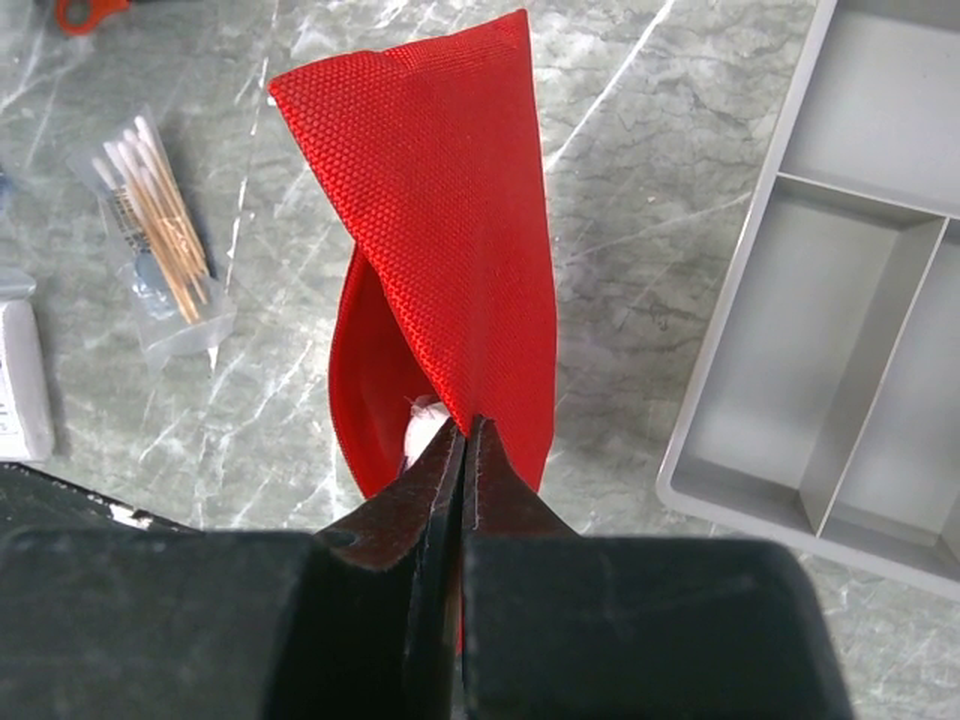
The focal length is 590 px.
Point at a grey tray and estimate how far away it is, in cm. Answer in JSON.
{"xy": [815, 441], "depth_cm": 27.8}
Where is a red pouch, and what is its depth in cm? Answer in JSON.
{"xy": [417, 135], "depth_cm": 11.7}
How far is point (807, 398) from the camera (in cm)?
27.6
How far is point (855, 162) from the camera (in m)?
0.257
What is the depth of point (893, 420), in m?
0.271
